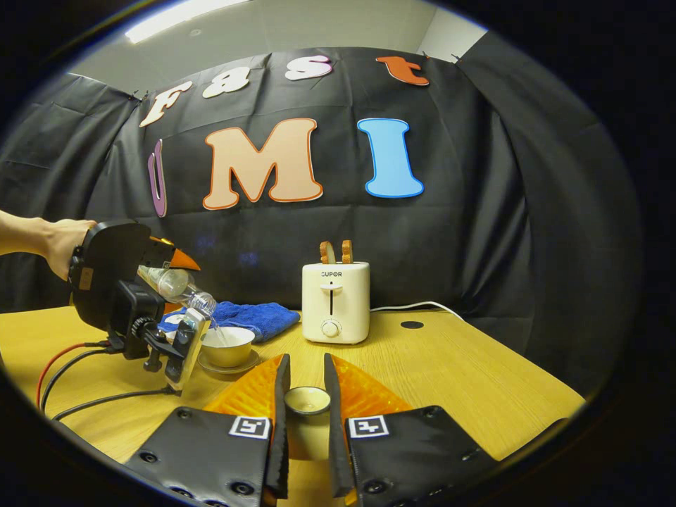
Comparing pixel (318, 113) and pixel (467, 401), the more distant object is pixel (318, 113).
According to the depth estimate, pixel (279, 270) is 654 mm from the camera.
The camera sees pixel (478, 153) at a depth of 562 mm.
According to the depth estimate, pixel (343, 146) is 606 mm from the camera.
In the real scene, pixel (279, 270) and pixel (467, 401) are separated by 603 mm, point to point.
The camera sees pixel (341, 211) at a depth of 624 mm.
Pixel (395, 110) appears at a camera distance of 589 mm.
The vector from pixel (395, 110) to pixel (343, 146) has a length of 255 mm.
